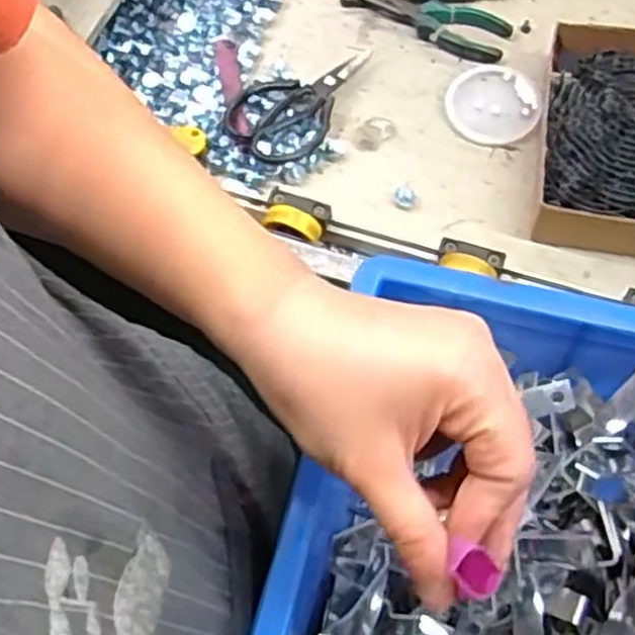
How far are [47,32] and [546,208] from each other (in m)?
0.43

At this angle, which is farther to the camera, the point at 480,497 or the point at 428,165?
the point at 428,165

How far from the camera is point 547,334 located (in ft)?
1.38

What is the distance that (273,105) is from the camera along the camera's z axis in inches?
28.79

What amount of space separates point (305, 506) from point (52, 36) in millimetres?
232

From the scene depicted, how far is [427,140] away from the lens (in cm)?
71.9

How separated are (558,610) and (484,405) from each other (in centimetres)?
20.8

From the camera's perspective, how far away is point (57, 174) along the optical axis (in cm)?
30.8

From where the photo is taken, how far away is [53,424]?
240mm

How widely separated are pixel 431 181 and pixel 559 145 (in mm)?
117

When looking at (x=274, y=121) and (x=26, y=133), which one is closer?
(x=26, y=133)

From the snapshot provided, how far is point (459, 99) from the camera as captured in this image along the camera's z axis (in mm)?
730

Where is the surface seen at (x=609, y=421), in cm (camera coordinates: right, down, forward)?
(15.3, 5.4, 40.6)

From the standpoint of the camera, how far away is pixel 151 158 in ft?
1.00

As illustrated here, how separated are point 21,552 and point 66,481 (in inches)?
0.94

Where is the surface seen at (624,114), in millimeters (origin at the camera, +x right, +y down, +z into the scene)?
(269, -178, 661)

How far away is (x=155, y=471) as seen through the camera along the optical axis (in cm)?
31.6

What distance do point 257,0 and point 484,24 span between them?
23.5 cm

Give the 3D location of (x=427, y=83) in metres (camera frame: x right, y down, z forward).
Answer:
(0.107, -0.228, 0.742)

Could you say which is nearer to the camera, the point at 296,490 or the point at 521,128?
the point at 296,490

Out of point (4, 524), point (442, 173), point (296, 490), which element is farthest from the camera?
point (442, 173)

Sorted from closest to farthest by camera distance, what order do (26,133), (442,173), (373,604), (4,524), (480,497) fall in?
(4,524) → (480,497) → (26,133) → (373,604) → (442,173)

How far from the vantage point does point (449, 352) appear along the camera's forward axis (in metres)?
0.26
